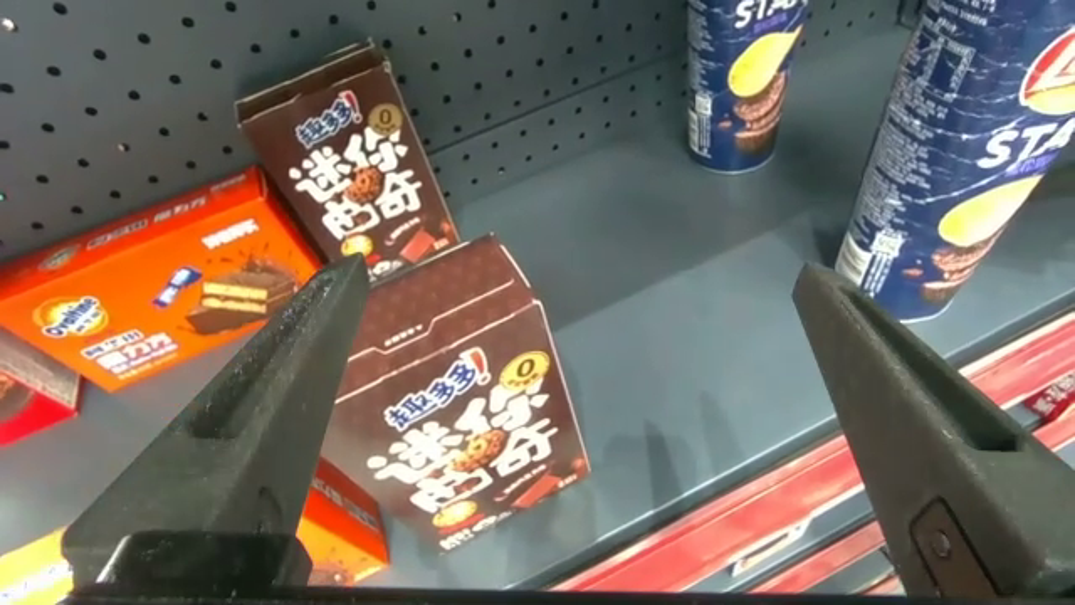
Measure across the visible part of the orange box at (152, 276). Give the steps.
True size ≈ 10.8 cm
Edge pixels: (129, 217), (185, 358)
Size in the image = √((185 - 129)² + (358 - 217)²) = 152 px
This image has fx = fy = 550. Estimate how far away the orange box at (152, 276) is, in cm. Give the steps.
Distance from the camera = focal length · true size / size in the image = 550 · 10.8 / 152 = 39.1 cm
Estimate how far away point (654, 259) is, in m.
0.393
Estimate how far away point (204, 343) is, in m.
0.404
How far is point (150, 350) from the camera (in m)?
0.390
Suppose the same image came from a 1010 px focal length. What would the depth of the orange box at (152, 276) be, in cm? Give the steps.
Distance from the camera = focal length · true size / size in the image = 1010 · 10.8 / 152 = 71.8 cm
